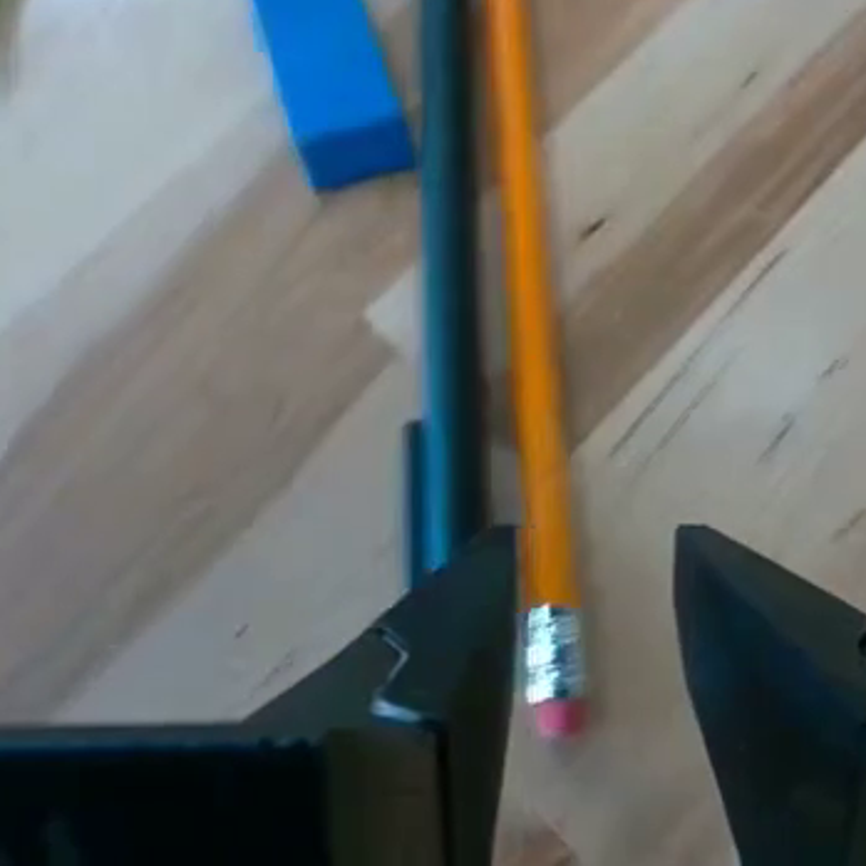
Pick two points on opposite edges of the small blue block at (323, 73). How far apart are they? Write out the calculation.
Physical size ≈ 1.9 cm
Edge pixels: (279, 88), (380, 54)
Size in the image = sqrt((380 - 279)^2 + (88 - 54)^2) = 107 px
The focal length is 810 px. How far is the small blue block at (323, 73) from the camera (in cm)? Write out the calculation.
Distance from the camera = focal length * physical size / size in the image = 810 * 1.9 / 107 = 14.4 cm
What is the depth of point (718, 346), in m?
0.145
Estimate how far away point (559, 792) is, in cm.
12.9
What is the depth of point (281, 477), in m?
0.137
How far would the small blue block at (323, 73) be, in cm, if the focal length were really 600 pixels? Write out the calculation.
Distance from the camera = focal length * physical size / size in the image = 600 * 1.9 / 107 = 10.7 cm
